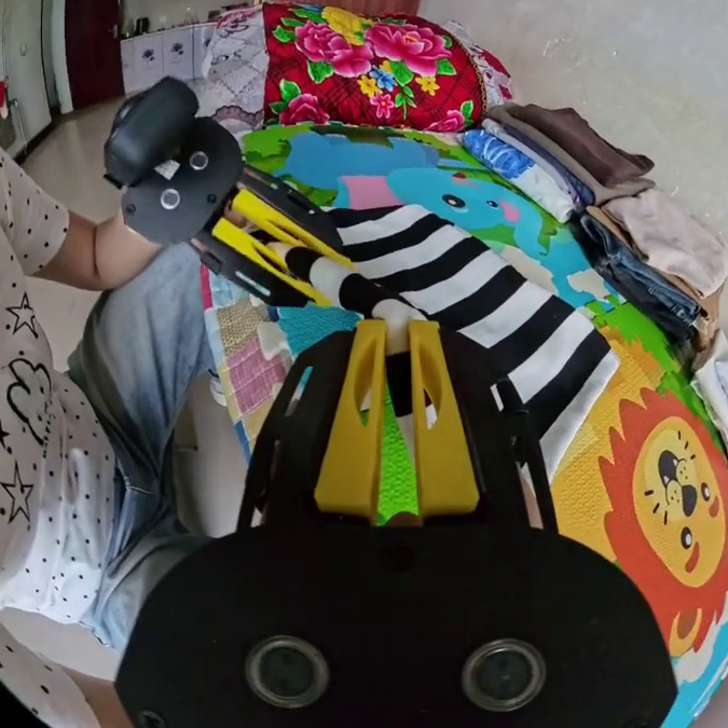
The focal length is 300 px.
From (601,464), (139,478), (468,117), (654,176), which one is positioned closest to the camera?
(601,464)

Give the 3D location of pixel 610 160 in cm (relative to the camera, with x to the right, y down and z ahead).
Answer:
(63.3, -50.9, 50.0)

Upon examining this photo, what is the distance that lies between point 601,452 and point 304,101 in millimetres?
956

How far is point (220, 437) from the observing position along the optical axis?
3.026ft

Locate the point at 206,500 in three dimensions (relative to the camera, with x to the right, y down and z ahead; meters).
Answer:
(-0.483, 0.425, 0.830)

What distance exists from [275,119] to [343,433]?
0.858 meters

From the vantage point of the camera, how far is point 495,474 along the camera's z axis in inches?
2.55

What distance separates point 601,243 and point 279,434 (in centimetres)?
74.4

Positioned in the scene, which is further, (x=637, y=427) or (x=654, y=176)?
(x=654, y=176)

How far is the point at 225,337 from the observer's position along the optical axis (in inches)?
15.86

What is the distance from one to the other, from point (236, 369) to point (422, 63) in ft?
3.484

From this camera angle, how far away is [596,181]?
1.670ft

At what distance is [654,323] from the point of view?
475 millimetres

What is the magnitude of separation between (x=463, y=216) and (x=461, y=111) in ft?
1.892

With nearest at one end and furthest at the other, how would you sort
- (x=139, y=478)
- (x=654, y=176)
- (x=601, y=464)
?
(x=601, y=464) < (x=139, y=478) < (x=654, y=176)

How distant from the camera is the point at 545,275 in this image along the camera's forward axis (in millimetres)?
483

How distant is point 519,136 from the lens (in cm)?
61.2

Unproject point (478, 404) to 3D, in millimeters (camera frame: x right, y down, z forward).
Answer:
(31, 12, 80)

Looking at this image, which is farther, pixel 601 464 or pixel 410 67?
pixel 410 67

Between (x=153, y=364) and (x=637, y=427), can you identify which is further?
(x=153, y=364)

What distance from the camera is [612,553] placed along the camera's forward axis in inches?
9.28

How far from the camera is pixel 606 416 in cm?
33.5

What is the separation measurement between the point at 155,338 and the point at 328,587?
0.561 metres
